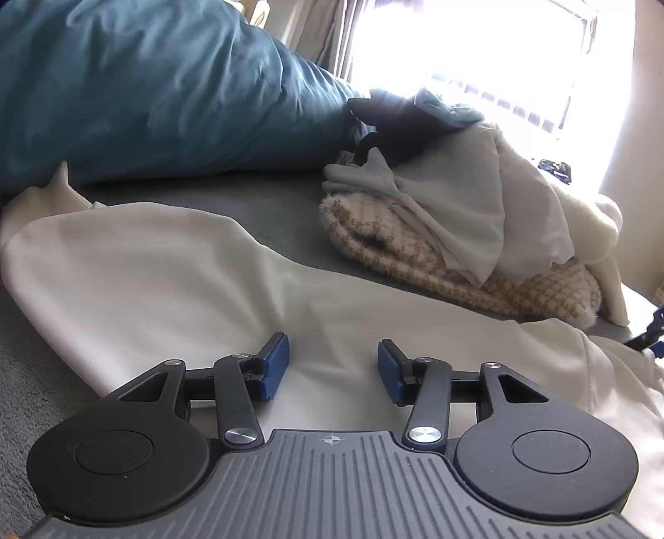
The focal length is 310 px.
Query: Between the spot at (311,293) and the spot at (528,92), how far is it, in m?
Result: 2.41
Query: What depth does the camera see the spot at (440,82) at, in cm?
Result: 181
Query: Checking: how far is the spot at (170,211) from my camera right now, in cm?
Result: 18
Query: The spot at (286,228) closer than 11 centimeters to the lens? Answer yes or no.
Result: No
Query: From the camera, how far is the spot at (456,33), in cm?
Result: 158
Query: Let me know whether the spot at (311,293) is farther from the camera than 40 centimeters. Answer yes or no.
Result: No
